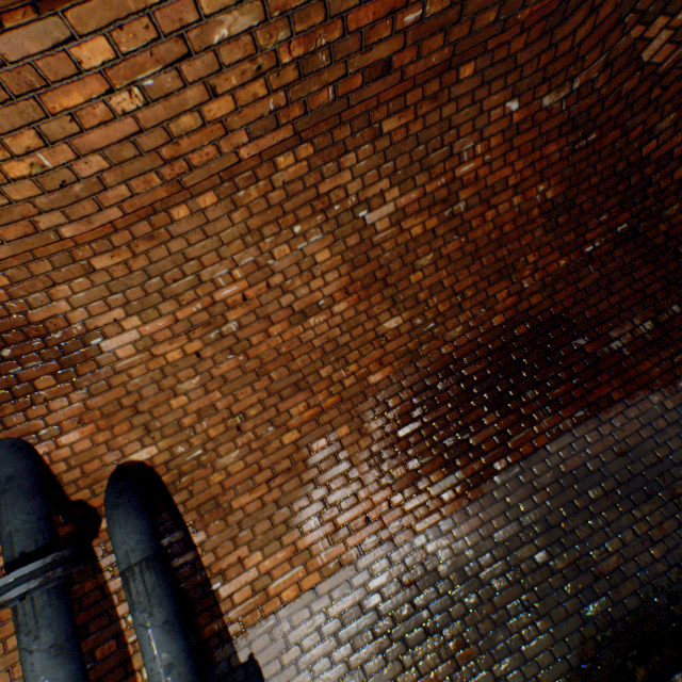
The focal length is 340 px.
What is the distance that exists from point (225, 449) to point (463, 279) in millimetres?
2600

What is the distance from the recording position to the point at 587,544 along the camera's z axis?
2.80 metres

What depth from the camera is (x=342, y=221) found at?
2.59m

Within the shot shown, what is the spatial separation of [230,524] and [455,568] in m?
1.92

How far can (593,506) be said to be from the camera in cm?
288

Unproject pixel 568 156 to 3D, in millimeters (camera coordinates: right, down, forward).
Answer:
(1990, -1617, 2982)

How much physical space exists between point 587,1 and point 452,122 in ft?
3.47

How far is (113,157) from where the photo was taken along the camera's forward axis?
158cm

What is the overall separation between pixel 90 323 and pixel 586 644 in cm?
433

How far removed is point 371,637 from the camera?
271 centimetres

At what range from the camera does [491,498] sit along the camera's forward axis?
2.95 metres

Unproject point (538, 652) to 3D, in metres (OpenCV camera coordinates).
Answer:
(1.52, 2.40, 2.62)

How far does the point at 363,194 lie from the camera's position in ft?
8.29

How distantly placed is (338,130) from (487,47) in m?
1.10

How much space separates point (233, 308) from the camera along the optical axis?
2.64 metres

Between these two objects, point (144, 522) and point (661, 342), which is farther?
point (661, 342)

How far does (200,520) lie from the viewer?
288 cm

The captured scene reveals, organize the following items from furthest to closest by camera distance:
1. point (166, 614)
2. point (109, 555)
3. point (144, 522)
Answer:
point (109, 555), point (144, 522), point (166, 614)

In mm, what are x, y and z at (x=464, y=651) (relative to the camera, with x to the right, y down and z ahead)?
(961, 2425, 2662)

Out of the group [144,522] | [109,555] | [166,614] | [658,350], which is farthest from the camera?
[658,350]

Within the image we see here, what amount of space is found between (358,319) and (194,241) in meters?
1.43

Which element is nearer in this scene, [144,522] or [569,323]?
[144,522]

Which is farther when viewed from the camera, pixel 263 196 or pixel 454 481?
pixel 454 481
